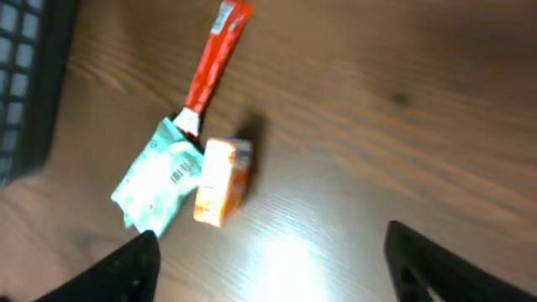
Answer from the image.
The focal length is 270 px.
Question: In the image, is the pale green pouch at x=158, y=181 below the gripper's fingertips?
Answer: No.

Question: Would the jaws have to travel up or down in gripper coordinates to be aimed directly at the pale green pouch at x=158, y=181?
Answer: Down.

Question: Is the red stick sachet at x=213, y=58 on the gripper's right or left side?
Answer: Left.

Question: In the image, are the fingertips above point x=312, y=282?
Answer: Yes.

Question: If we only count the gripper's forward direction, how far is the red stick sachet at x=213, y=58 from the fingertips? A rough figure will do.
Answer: Around 22 cm.

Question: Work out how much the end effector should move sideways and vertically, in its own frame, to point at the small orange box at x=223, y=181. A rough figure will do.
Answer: Left by 4 cm / down by 5 cm.

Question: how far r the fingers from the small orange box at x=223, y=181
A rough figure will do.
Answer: Around 14 cm.

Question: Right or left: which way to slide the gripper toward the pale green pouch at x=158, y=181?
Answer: Left.

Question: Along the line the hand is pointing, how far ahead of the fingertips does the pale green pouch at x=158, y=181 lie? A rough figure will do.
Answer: Around 18 cm.

